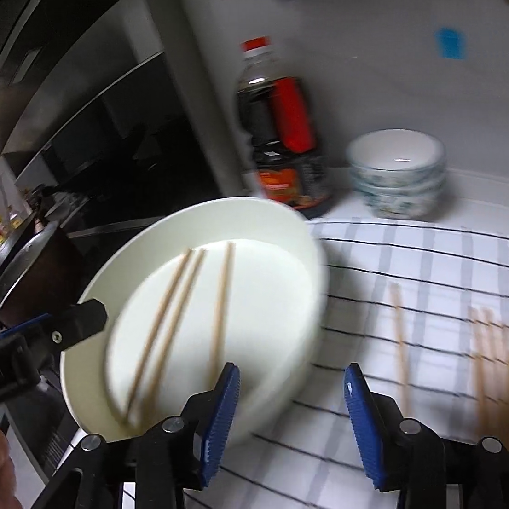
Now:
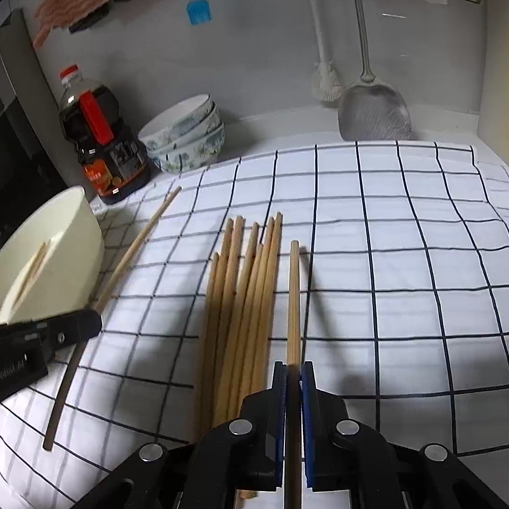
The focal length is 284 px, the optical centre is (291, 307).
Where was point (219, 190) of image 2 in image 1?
[449, 262]
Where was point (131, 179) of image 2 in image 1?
[318, 201]
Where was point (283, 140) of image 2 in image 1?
[481, 205]
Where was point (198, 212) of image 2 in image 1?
[432, 284]
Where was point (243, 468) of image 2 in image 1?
on the gripper
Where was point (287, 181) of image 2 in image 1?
out of view
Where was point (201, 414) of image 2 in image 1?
out of view
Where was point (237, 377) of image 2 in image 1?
hidden
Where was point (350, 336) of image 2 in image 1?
out of view
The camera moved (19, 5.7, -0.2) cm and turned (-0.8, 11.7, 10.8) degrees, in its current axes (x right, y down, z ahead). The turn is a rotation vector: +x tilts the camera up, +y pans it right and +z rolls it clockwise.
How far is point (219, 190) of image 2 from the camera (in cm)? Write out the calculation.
Match in image 1: (449, 262)
Lens distortion: too large to triangulate
Depth ≈ 30.3 cm
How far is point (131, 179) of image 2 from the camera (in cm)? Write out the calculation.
Match in image 1: (318, 201)
Lens distortion: too large to triangulate
Depth ≈ 36.6 cm
